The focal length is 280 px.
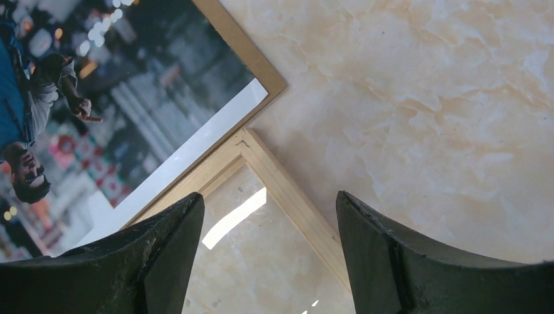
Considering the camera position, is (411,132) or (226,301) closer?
(411,132)

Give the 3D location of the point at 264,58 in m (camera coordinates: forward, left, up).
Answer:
(0.214, 0.010, 0.076)

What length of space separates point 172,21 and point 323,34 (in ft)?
0.399

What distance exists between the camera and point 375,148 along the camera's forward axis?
20.4 centimetres

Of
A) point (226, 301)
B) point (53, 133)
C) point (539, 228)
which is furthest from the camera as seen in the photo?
point (53, 133)

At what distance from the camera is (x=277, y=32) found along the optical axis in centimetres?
21.4

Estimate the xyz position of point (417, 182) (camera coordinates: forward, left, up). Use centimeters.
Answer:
(20.0, -10.0, -1.6)

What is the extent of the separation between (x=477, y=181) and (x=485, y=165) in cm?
1.2

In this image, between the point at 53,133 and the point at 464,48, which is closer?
the point at 464,48

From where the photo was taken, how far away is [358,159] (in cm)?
20.7

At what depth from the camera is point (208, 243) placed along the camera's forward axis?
23.2cm

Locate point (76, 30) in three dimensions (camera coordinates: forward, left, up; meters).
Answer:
(0.244, 0.176, 0.112)

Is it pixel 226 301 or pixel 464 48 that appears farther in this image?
pixel 226 301

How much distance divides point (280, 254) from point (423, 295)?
0.165m

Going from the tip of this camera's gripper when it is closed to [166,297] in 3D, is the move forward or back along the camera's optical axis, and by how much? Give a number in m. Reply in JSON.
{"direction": "back", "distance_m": 0.051}

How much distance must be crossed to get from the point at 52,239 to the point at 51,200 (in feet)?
0.117

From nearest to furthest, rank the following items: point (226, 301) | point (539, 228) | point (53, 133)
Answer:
point (539, 228), point (226, 301), point (53, 133)

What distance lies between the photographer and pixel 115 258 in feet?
0.223

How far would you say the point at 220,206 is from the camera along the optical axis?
0.228 metres

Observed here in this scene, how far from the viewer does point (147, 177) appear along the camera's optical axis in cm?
23.6

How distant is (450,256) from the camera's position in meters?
0.070

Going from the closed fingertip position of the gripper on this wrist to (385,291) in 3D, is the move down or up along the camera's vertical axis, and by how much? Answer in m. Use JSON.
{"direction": "down", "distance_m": 0.020}

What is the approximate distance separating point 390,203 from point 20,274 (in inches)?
7.95

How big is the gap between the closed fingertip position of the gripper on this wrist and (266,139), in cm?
7.9

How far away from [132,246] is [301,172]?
149 mm

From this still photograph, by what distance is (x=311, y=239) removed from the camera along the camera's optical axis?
0.215m

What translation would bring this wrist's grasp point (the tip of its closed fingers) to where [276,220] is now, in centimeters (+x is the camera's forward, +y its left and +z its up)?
(7.1, -0.3, -2.7)
